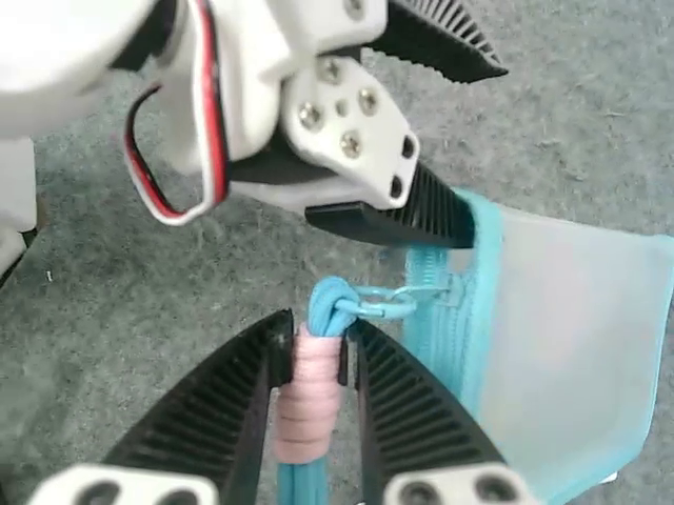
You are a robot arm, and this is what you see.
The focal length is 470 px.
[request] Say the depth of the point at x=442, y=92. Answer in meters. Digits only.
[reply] 0.284
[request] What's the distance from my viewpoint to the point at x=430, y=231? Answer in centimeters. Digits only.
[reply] 13.4
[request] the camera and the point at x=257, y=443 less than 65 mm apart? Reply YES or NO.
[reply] NO
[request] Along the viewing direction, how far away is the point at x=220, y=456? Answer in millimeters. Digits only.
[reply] 84
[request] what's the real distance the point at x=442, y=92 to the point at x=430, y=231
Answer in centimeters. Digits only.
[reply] 17.8
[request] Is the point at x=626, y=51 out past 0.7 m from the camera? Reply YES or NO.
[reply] NO
